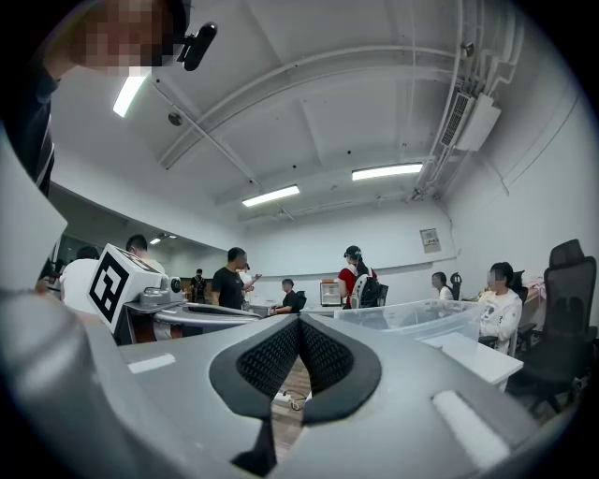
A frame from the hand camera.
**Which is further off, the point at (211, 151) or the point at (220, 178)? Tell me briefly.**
I think the point at (220, 178).

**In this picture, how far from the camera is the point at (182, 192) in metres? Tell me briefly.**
The point at (182, 192) sits about 2.43 m away.

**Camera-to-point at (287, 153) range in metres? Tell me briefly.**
It's roughly 2.32 m from the lens.

